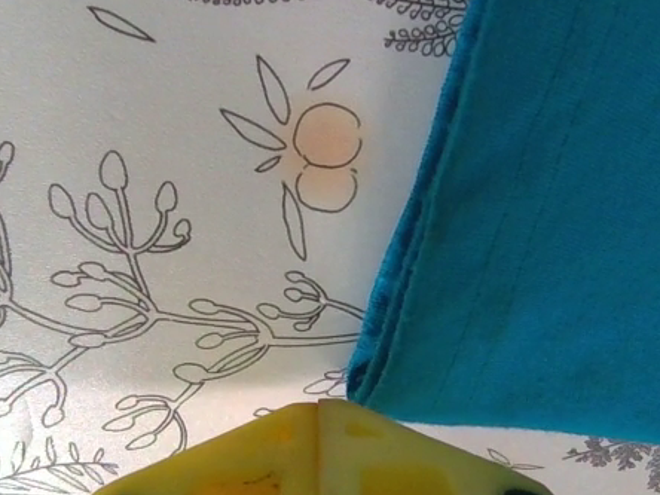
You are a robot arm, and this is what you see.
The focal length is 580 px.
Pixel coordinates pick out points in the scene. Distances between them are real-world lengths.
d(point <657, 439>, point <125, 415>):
10.3 cm.
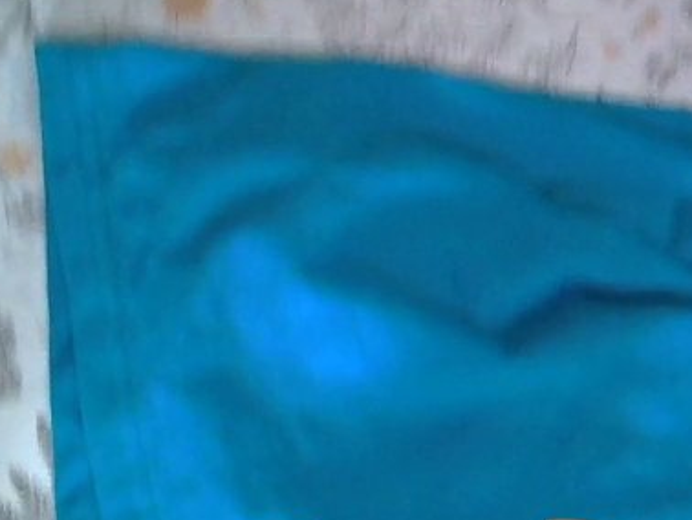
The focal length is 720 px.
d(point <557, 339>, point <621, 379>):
4.3 cm.
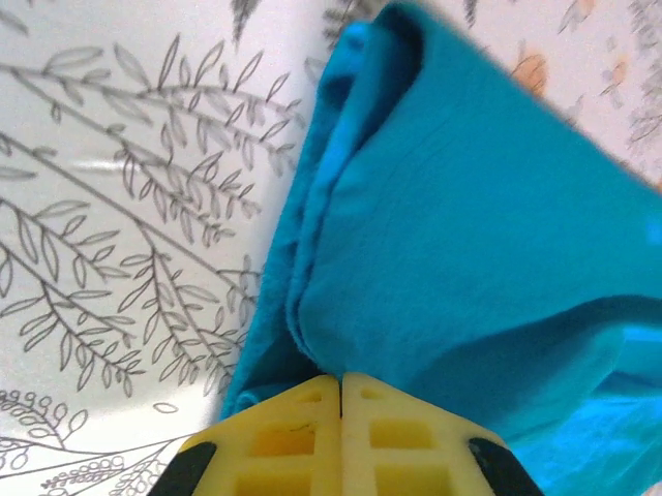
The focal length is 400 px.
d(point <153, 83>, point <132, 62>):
0.4 cm.
